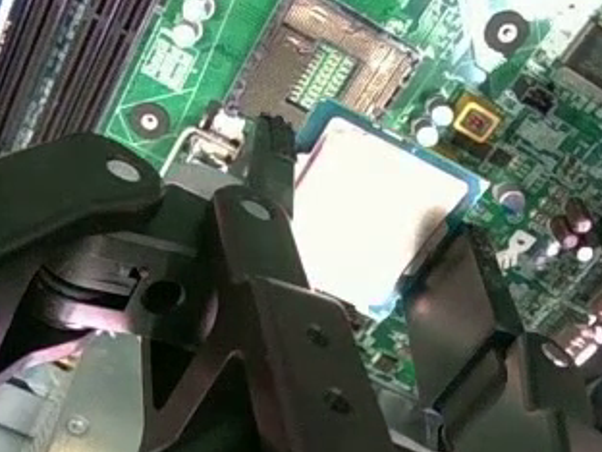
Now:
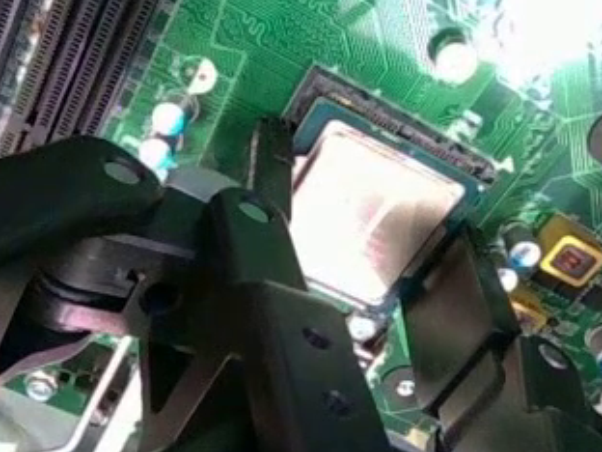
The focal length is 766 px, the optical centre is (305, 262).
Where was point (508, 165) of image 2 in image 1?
[429, 52]
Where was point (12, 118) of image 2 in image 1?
[85, 12]
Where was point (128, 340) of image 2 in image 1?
hidden
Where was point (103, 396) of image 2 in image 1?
hidden
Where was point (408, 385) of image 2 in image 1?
hidden
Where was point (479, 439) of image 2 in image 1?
on the gripper
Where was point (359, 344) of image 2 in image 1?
hidden
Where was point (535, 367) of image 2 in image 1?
on the gripper
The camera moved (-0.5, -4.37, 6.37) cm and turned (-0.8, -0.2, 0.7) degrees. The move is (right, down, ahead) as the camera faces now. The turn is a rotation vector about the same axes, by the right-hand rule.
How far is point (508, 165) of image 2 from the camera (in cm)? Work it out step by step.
Same point in image 1: (429, 52)
Lens distortion: small
Corrected for the turn = (429, 52) rotated by (0.8, 0.2, -0.7) degrees = (430, 39)
Disparity in y = 39 - 165 = -126 px
Pixels from centre = 39 - 262 = -223 px
Depth = (focal length * move down - pixels from centre * move ahead) / disparity = (766 * (-4.37) - (-223) * 6.37) / (-126) = (-3347.42 - (-1420.51)) / (-126) = -1926.91 / (-126) = 15.3 cm
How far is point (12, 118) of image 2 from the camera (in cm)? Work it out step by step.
Same point in image 1: (85, 12)
Lens distortion: small
Corrected for the turn = (85, 12) rotated by (0.8, 0.2, -0.7) degrees = (84, 3)
Disparity in y = 3 - 118 = -115 px
Pixels from centre = 3 - 262 = -259 px
Depth = (focal length * move down - pixels from centre * move ahead) / disparity = (766 * (-4.37) - (-259) * 6.37) / (-115) = (-3347.42 - (-1649.83)) / (-115) = -1697.59 / (-115) = 14.8 cm
